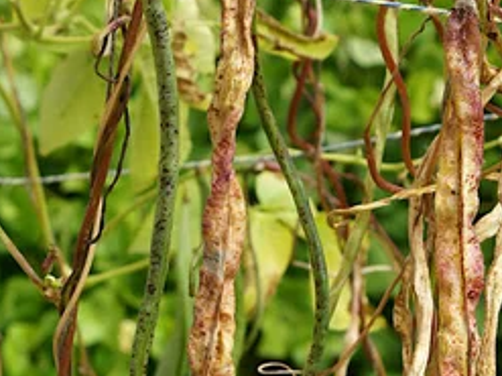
**Question:** How far back from the lens is the green leaf at pixel (70, 102)? Tell me briefly.
**Answer:** Roughly 962 mm.

**Question:** Looking at this photo, what's the depth of the surface at (265, 267)? Tell me briefly.
**Answer:** It's 986 mm away.

**Question:** What is the distance between the camera and the surface at (462, 94)? Tell me briefly.
**Answer:** Around 643 mm.

**Question:** What's the depth of the surface at (460, 263) in this frame? Tell me briefly.
**Answer:** Around 640 mm.

